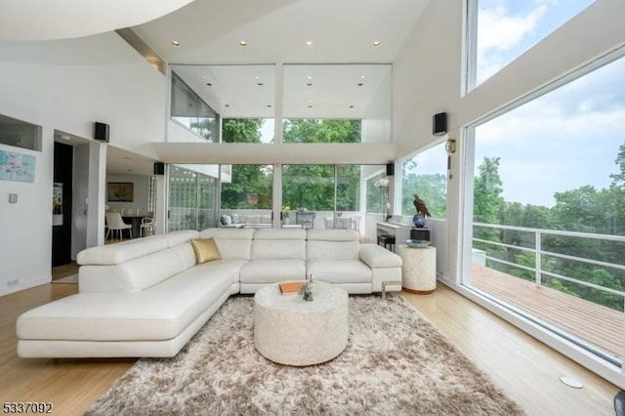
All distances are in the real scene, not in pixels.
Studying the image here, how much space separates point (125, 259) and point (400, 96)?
20.3 feet

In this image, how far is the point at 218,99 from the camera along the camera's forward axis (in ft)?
25.8

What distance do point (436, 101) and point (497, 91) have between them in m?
1.59

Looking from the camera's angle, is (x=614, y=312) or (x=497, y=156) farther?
(x=497, y=156)

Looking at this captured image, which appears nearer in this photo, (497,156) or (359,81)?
(497,156)

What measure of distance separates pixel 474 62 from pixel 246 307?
4.42 m

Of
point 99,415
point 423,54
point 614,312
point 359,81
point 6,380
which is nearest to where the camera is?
point 99,415

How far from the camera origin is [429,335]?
2451mm

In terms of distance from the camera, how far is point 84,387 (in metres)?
1.75

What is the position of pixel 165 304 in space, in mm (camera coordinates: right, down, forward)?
(-1126, 737, 2047)

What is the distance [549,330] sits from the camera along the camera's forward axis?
2.40 metres

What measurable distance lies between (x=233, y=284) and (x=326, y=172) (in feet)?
14.8

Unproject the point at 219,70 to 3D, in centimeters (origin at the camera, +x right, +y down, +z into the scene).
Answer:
(-244, -358, 698)

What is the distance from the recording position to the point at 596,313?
8.74 ft

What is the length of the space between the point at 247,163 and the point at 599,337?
6610mm

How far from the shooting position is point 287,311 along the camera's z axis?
1986mm

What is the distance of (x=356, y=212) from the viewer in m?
7.39

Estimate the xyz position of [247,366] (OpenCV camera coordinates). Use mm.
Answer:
(-476, 1163, 1959)

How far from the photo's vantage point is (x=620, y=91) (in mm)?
2074

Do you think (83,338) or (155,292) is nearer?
(83,338)

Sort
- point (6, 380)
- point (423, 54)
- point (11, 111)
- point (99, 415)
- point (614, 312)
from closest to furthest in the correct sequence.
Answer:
point (99, 415) → point (6, 380) → point (614, 312) → point (11, 111) → point (423, 54)

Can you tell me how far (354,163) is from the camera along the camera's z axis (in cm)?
696

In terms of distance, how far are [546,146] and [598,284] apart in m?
1.41
